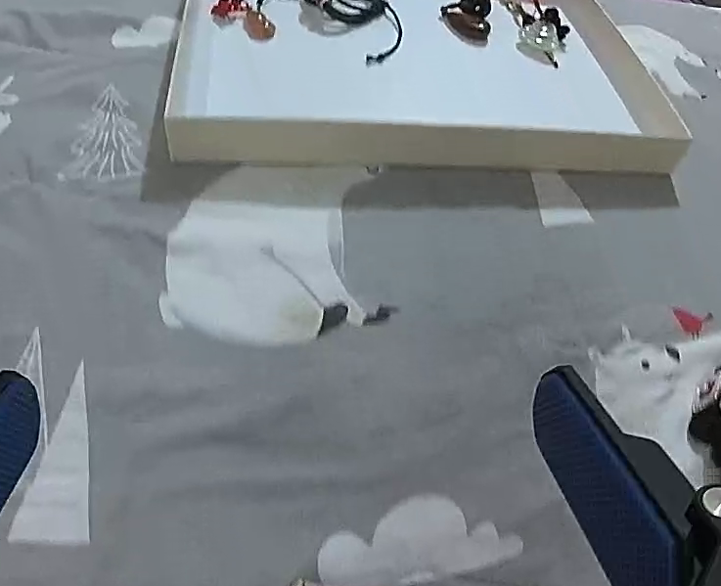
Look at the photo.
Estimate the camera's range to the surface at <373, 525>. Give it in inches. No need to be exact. 9
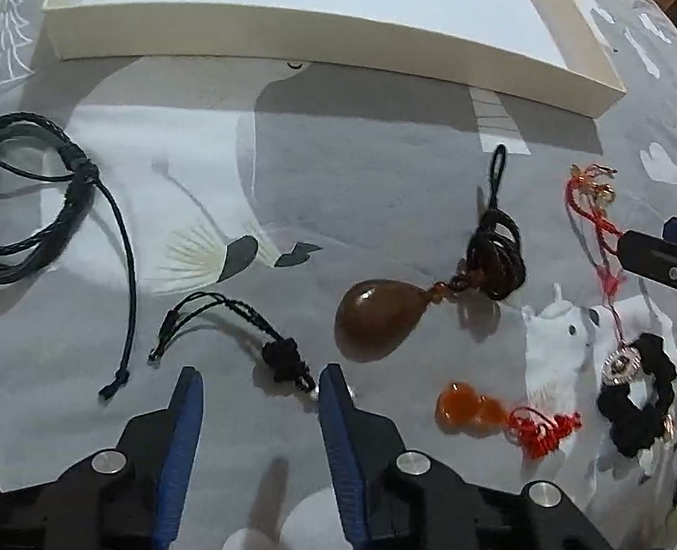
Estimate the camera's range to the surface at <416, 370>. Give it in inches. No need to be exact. 7
